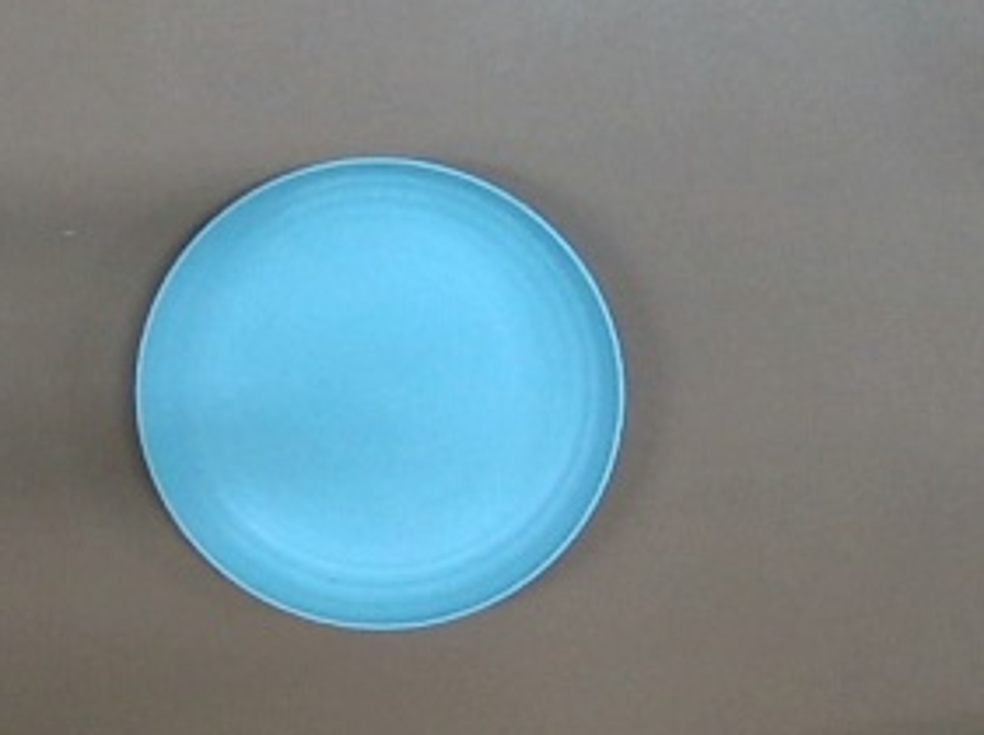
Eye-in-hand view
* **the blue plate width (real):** 203 mm
